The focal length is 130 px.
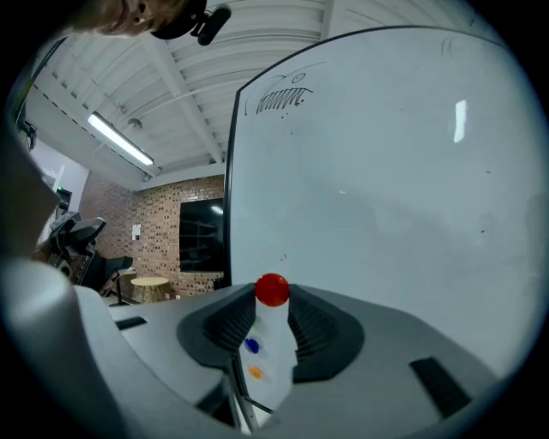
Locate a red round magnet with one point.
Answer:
(272, 289)

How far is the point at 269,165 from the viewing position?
0.629ft

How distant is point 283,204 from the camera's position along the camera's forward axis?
6.59 inches

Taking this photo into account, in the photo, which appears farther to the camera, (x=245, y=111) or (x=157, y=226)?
(x=157, y=226)

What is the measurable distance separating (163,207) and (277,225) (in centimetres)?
273.9

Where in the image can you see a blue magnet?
[251,345]

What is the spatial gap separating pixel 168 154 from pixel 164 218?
1210 millimetres

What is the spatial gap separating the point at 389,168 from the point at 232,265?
0.25 meters

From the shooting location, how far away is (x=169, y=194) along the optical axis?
2.04 meters

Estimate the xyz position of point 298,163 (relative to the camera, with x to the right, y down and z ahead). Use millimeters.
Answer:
(34, -72, 164)

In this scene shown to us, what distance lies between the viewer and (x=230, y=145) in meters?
0.27

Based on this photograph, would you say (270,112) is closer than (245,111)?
Yes

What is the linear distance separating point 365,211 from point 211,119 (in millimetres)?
2153

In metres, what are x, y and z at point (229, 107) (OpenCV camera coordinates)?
(-0.564, -1.421, 1.332)

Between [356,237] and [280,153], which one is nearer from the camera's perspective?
[356,237]

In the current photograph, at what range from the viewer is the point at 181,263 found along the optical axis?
1.06m

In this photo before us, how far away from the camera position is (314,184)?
0.15 metres

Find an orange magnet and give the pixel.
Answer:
(255, 372)

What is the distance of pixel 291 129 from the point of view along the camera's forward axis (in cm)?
17.9

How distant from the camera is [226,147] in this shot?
2.06m
